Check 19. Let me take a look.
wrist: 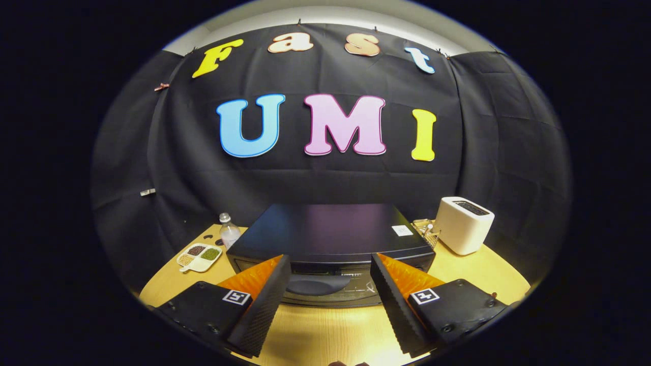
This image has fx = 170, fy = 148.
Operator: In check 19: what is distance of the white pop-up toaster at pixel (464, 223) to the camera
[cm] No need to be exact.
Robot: Approximately 38 cm
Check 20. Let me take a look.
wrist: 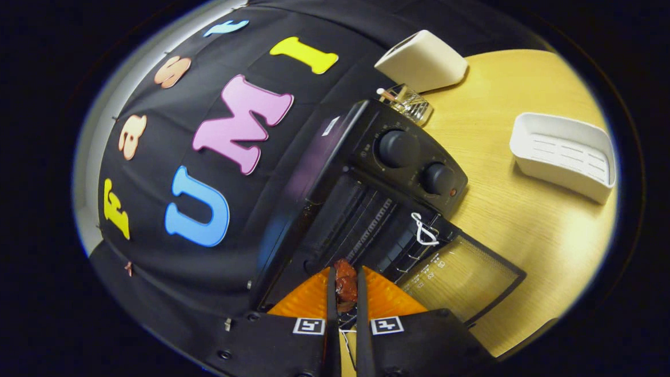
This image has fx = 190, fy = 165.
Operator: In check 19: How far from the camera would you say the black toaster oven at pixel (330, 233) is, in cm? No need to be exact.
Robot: Approximately 27 cm
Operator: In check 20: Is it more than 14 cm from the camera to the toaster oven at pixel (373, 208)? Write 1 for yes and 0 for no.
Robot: 1
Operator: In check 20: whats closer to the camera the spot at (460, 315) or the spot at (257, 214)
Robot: The spot at (460, 315)
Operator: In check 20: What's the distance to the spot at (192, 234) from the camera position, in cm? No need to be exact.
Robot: Approximately 59 cm
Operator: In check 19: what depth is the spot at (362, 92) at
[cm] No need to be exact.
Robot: Approximately 62 cm
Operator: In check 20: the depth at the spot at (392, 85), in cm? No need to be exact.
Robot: Approximately 69 cm
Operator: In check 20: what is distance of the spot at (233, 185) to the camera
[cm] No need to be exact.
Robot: Approximately 63 cm
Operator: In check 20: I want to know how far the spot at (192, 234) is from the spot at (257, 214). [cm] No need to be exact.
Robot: Approximately 33 cm
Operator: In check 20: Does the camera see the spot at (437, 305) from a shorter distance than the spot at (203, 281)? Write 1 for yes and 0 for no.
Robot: 1
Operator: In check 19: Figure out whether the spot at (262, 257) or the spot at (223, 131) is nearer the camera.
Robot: The spot at (262, 257)
